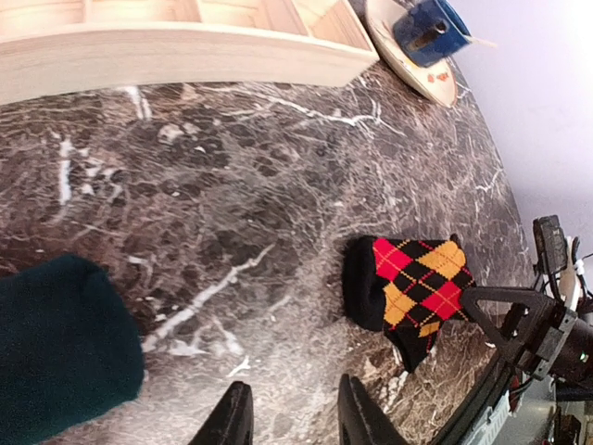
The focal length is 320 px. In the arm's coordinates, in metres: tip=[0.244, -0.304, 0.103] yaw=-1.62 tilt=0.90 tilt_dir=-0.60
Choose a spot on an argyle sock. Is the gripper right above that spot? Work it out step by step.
Argyle sock: pixel (402, 285)
Spot straight below the gripper: (202, 358)
Gap right in the image ≈ 0.158 m
Gap up in the image ≈ 0.049 m
Image right, in the arm's axes = (cos(yaw), sin(yaw)) = (cos(-1.62), sin(-1.62)) = (-0.049, -0.999)
Image up, in the arm's axes = (-sin(yaw), cos(yaw)) = (0.999, -0.049)
Move = gap right * image right + gap up * image up = 0.158 * (-0.049, -0.999) + 0.049 * (0.999, -0.049) = (0.041, -0.160) m
Goal = tip + move = (0.244, -0.304) + (0.041, -0.160) = (0.285, -0.464) m
Distance to move = sqrt(0.041^2 + (-0.160)^2) = 0.165 m
Lined up (within 0.02 m)? 0.165 >= 0.02, so no
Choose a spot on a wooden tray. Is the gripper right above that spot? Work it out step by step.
Wooden tray: pixel (60, 45)
Spot straight below the gripper: (202, 358)
Gap right in the image ≈ -0.108 m
Gap up in the image ≈ 0.145 m
Image right, in the arm's axes = (cos(yaw), sin(yaw)) = (cos(-1.62), sin(-1.62)) = (-0.049, -0.999)
Image up, in the arm's axes = (-sin(yaw), cos(yaw)) = (0.999, -0.049)
Move = gap right * image right + gap up * image up = -0.108 * (-0.049, -0.999) + 0.145 * (0.999, -0.049) = (0.150, 0.101) m
Goal = tip + move = (0.244, -0.304) + (0.150, 0.101) = (0.394, -0.203) m
Distance to move = sqrt(0.150^2 + 0.101^2) = 0.181 m
Lined up (within 0.02 m)? 0.181 >= 0.02, so no
